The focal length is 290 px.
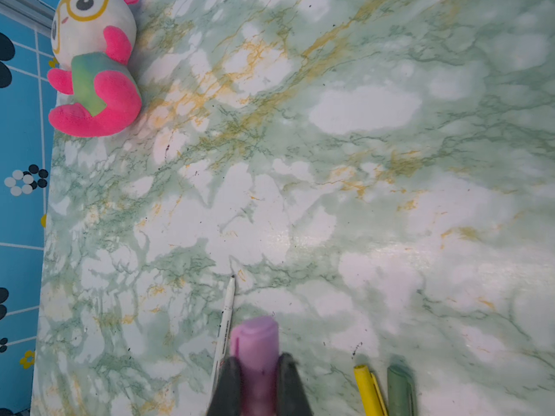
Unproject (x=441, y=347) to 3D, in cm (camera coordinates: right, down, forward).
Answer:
(10.8, 8.7, 20.3)

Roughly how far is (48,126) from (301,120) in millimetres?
584

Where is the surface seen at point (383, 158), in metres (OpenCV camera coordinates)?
(0.080, -0.035, 0.229)

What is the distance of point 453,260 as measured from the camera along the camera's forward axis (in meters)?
0.203

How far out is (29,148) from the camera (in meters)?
0.533

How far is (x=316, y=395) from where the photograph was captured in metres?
0.241

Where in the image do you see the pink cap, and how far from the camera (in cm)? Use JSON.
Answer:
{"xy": [254, 336], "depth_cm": 8.7}

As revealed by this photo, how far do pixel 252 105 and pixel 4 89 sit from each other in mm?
535

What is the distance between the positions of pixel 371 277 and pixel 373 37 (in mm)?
178

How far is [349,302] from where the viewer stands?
0.766ft

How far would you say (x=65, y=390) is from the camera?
1.392 feet

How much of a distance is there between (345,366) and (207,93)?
0.935 feet

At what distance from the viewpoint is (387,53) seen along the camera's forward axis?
9.16 inches

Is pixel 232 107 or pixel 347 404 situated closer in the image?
pixel 347 404

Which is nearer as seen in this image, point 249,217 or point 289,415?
point 289,415

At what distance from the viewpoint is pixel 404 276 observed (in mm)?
217

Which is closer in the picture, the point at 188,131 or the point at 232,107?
the point at 232,107

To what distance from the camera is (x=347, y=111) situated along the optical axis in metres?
0.244
